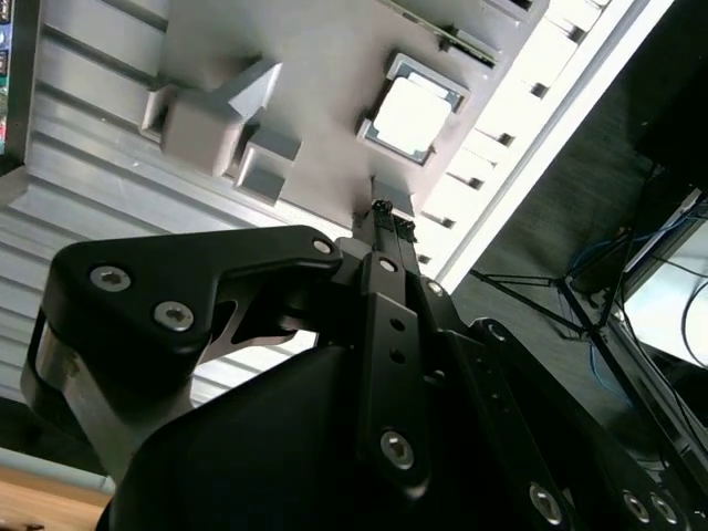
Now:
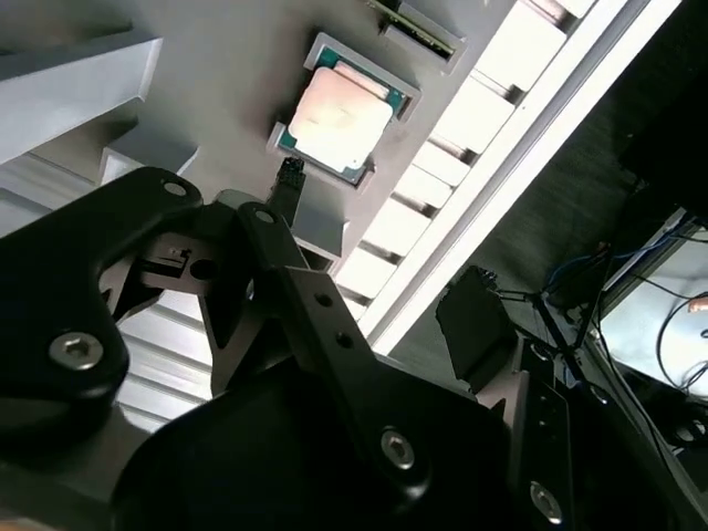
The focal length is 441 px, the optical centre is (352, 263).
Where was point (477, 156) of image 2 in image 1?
[511, 139]
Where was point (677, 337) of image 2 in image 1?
[702, 317]
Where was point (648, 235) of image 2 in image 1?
[666, 216]
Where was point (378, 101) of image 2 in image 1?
[440, 100]
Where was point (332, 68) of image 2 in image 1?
[407, 77]
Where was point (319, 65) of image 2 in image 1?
[397, 76]
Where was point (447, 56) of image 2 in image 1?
[492, 66]
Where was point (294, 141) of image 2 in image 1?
[377, 132]
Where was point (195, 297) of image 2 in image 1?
hidden
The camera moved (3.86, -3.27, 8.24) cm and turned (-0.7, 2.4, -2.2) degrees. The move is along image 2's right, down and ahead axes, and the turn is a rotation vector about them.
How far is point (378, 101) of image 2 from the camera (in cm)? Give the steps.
Same point in image 1: (440, 100)
Lens distortion: small
Without the rotation = (440, 100) rotated by (0.7, -2.4, 2.2) degrees = (428, 98)
Disparity in x = 428 - 378 = 50 px
Pixels from centre = 428 - 352 = 76 px
Depth = (focal length * move right - pixels from centre * move ahead) / disparity = (441 * 3.86 - 76 * 8.24) / 50 = (1702.26 - 626.24) / 50 = 1076.02 / 50 = 21.5 cm
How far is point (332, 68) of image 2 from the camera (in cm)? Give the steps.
Same point in image 1: (407, 77)
Lens distortion: small
Without the rotation = (407, 77) rotated by (0.7, -2.4, 2.2) degrees = (396, 73)
Disparity in x = 396 - 332 = 64 px
Pixels from centre = 396 - 352 = 44 px
Depth = (focal length * move right - pixels from centre * move ahead) / disparity = (441 * 3.86 - 44 * 8.24) / 64 = (1702.26 - 362.56) / 64 = 1339.7 / 64 = 20.9 cm
